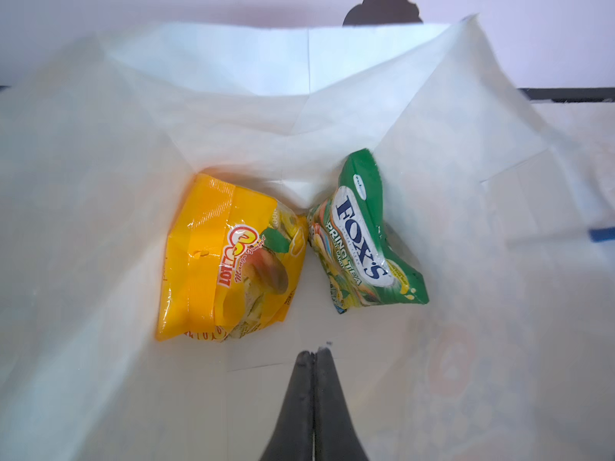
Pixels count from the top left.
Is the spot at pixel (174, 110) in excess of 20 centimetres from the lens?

No

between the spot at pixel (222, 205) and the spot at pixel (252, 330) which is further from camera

spot at pixel (252, 330)

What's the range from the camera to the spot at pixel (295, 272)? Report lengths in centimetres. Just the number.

31.2

